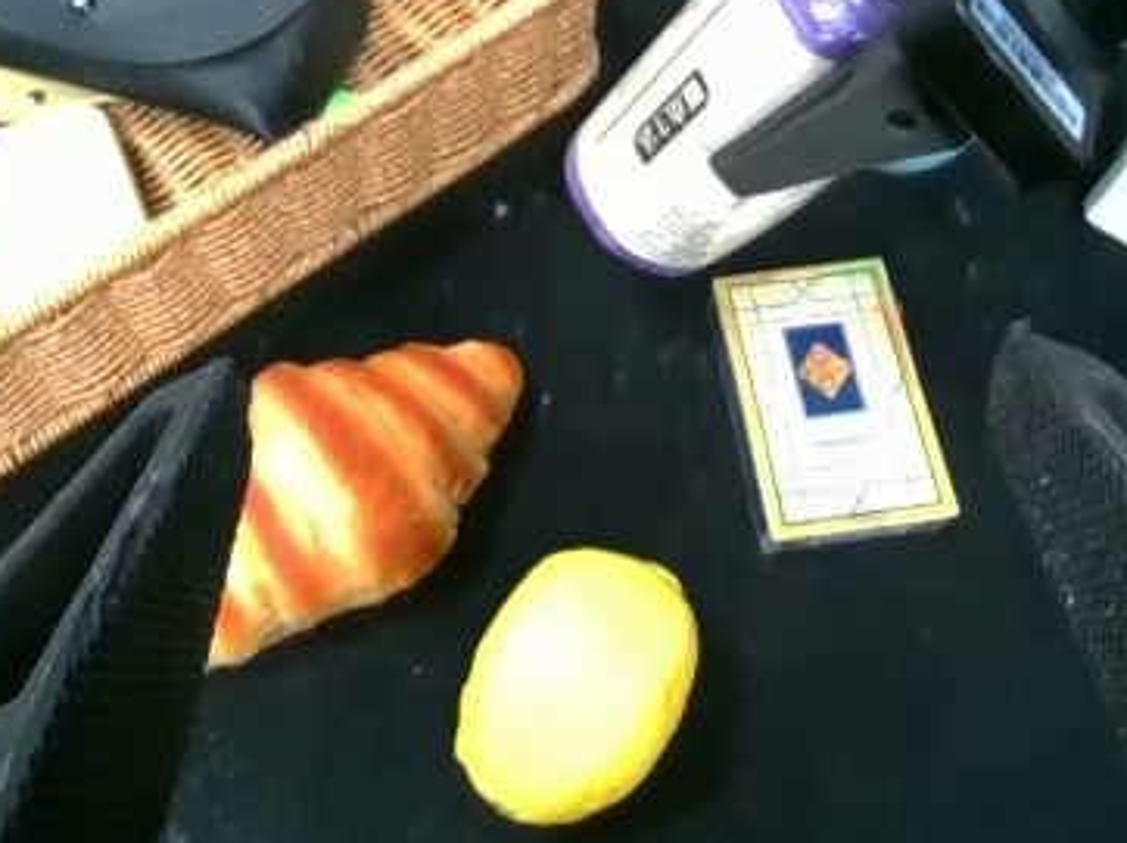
(1) Suppose the image were accidentally flipped horizontally. Would the roll then show up to the right or left of the lemon?
Solution: left
(2) If a finger tracing straight across the picture must touch the roll before the lemon, does it start from the right or left?
Solution: right
